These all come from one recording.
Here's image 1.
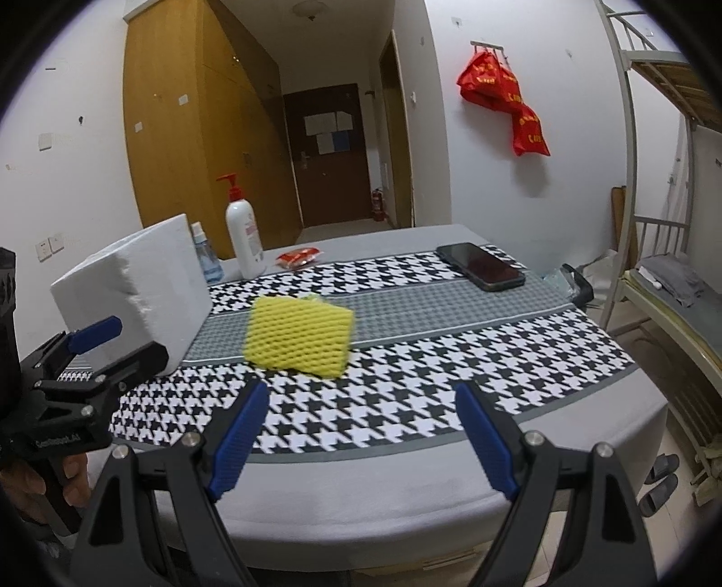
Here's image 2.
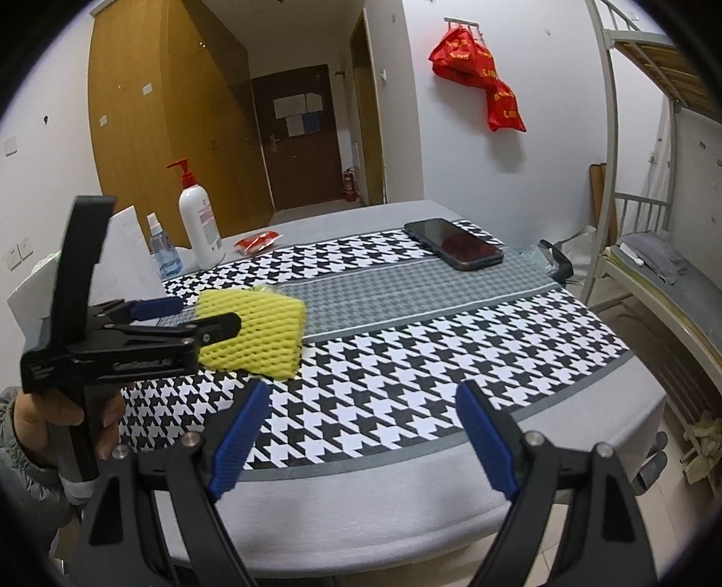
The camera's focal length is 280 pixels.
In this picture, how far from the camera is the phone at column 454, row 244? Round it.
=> 35 cm
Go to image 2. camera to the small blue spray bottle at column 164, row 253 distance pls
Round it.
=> 42 cm
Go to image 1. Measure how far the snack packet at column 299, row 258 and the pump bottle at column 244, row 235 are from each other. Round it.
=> 11 cm
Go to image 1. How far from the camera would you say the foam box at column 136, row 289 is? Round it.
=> 22 cm
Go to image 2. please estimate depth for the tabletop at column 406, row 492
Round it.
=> 13 cm
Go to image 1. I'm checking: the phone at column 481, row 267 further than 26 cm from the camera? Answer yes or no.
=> Yes
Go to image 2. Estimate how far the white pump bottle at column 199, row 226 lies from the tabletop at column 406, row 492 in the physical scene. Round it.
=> 45 cm
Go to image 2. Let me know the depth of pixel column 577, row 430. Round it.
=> 13 cm
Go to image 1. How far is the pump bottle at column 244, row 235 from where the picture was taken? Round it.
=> 45 cm
